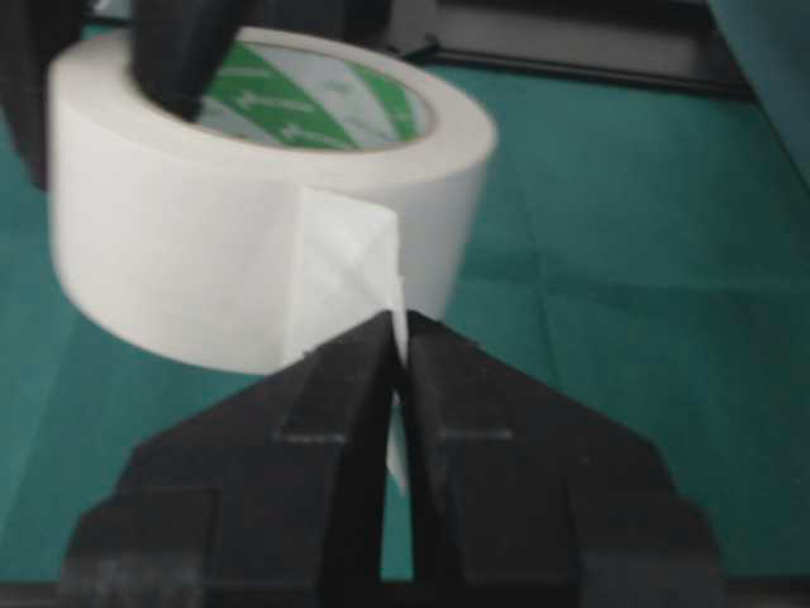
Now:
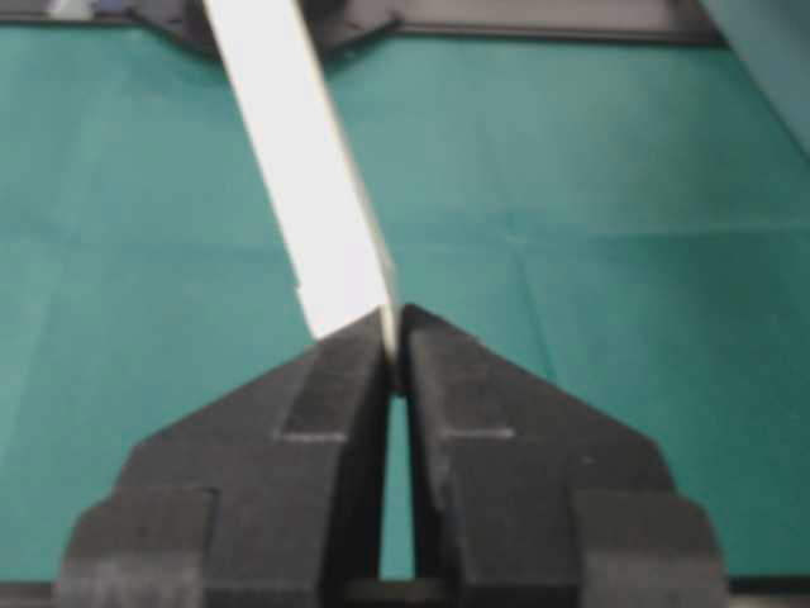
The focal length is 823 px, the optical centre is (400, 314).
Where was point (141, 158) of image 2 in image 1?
hidden
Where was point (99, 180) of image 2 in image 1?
hidden
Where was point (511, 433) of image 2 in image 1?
on the gripper
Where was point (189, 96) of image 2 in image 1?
hidden
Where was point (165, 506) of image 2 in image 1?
on the gripper
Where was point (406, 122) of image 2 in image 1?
hidden
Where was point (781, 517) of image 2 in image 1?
out of view
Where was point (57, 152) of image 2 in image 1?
hidden
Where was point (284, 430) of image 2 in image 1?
on the gripper
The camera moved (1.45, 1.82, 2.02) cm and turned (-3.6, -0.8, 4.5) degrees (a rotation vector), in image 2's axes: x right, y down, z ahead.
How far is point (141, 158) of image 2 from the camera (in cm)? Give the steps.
In image 1: hidden, so can't triangulate
Estimated depth ≈ 46.8 cm
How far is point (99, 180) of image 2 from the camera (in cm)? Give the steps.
In image 1: hidden, so can't triangulate
Estimated depth ≈ 45.3 cm
